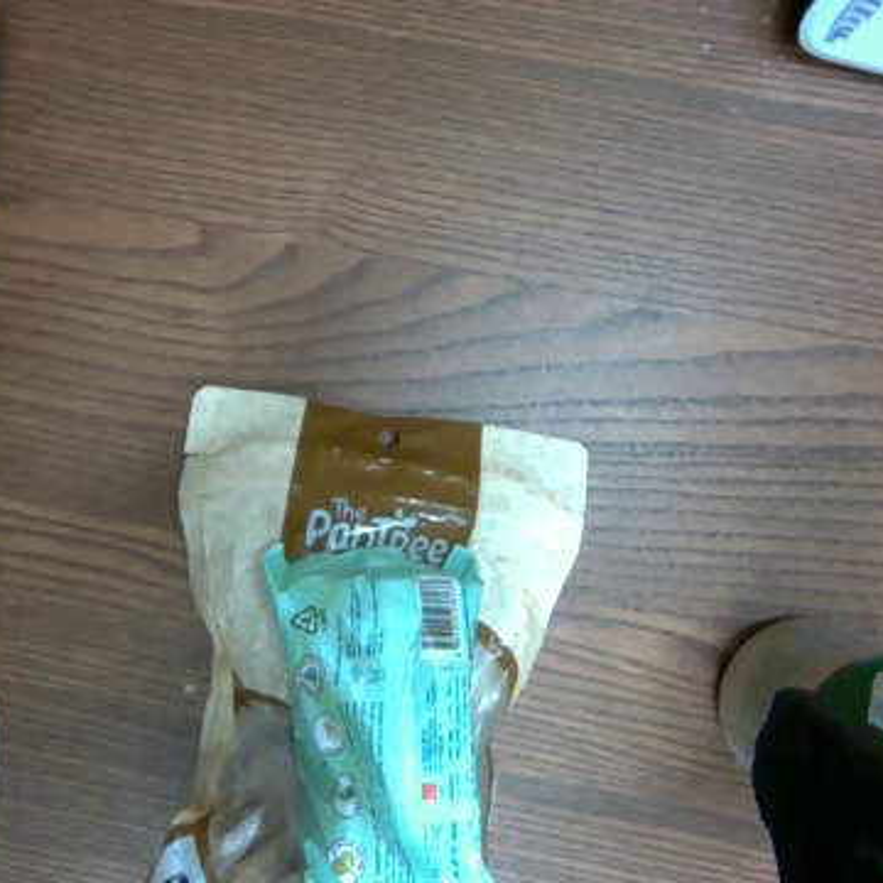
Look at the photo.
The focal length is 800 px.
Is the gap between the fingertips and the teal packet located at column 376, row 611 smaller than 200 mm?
Yes
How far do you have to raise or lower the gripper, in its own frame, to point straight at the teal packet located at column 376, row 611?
Down 95 mm
